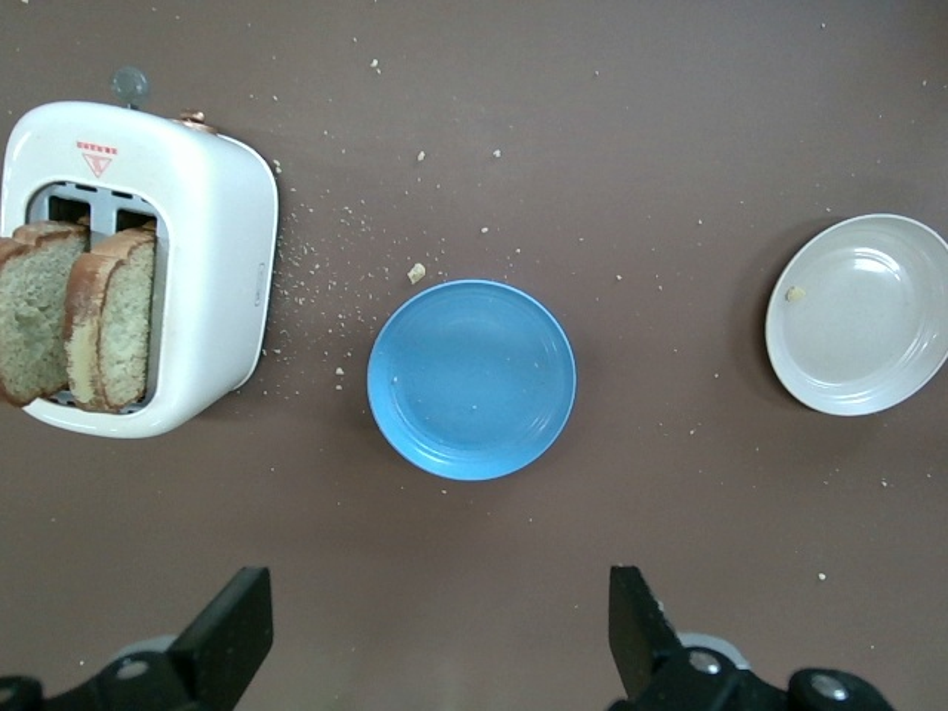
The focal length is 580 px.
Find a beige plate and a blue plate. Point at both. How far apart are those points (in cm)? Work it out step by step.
Beige plate: pixel (859, 311), depth ≈ 57.0 cm
Blue plate: pixel (471, 378), depth ≈ 56.9 cm
Offset in the image plane ≈ 39.4 cm
Depth offset = 57.0 − 56.9 = 0.1 cm
Distance = √(offset in the image plane² + depth offset²) = √(39.4² + 0.1²) = 39.4 cm
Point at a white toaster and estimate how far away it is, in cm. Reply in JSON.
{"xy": [215, 239], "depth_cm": 39.2}
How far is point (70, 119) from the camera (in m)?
0.353
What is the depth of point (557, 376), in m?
0.563
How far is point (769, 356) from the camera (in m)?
0.582
